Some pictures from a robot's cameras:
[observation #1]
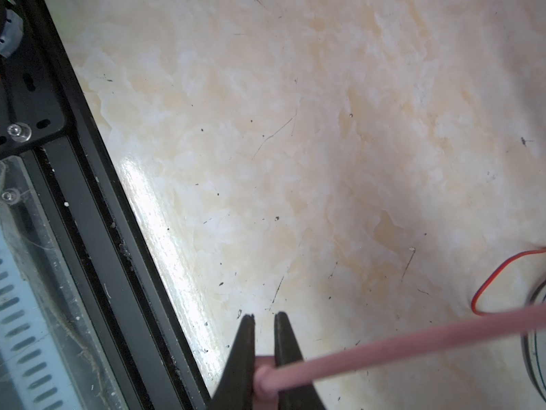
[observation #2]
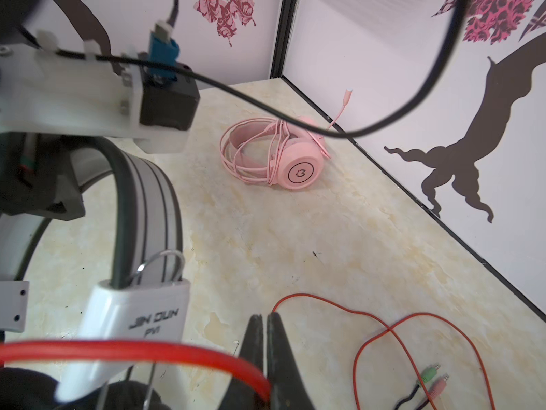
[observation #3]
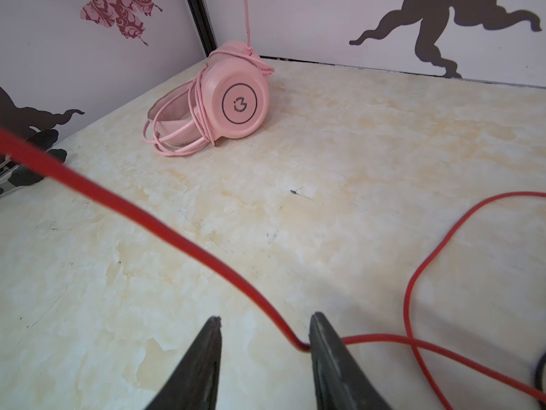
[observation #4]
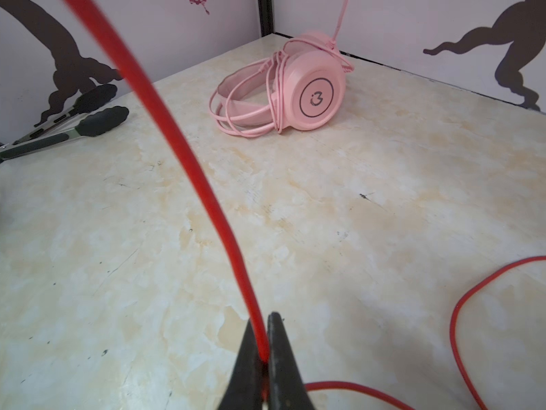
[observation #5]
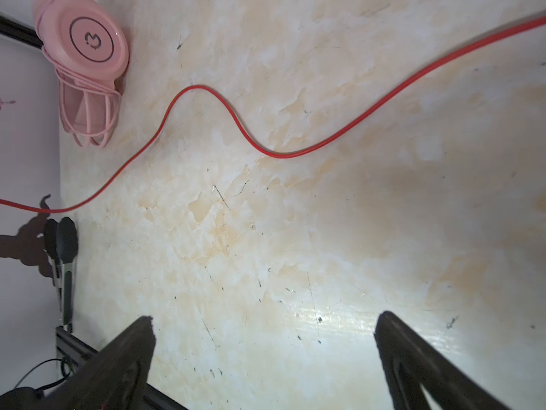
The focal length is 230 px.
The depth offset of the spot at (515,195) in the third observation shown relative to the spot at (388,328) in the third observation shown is 4 centimeters.
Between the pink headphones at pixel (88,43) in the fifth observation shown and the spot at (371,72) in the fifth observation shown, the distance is 38 centimeters.
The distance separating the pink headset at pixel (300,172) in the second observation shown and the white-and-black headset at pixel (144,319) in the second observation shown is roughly 38 centimeters.
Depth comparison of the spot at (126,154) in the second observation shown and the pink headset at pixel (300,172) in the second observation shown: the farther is the pink headset at pixel (300,172) in the second observation shown.
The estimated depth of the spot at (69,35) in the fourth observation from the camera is 45 centimeters.
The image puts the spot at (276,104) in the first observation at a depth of 23 centimeters.
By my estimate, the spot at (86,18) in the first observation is 20 centimeters from the camera.
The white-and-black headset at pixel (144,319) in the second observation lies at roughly 9 centimeters from the camera.
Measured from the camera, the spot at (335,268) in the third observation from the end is 20 centimeters away.
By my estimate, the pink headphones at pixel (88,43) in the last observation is 30 centimeters from the camera.
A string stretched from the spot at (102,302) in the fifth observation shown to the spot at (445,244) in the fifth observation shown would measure 52 centimeters.
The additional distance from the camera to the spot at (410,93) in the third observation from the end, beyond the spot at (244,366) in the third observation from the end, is 17 centimeters.
